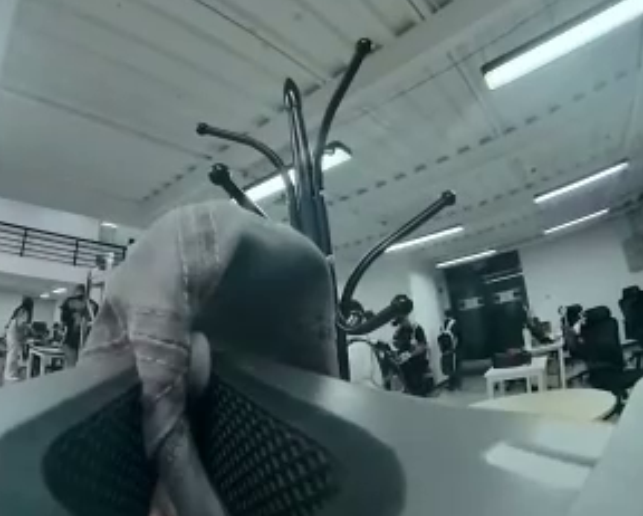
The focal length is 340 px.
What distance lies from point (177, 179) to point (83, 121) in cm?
123.6

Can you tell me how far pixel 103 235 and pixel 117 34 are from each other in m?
3.942

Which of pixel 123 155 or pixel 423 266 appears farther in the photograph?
pixel 423 266

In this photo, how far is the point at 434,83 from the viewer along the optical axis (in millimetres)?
2354

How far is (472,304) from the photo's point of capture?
5.848 m

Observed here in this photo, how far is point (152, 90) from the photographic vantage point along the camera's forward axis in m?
1.786

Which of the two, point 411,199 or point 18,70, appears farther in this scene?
point 411,199

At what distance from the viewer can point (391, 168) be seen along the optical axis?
3.600 m

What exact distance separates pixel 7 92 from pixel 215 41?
1455 mm

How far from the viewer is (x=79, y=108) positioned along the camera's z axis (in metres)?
1.728

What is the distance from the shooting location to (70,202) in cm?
276.1

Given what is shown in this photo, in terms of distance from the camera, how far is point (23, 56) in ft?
3.807

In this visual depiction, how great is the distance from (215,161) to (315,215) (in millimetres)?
2554

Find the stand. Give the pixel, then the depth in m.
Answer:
(306, 164), 0.480 m

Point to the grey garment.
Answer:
(206, 298)

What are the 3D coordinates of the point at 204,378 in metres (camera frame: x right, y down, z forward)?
(-0.033, 0.038, 0.099)

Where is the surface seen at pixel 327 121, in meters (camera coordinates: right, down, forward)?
(0.016, -0.188, 0.463)

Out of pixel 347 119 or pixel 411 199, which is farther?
pixel 411 199

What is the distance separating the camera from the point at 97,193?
299.7 cm
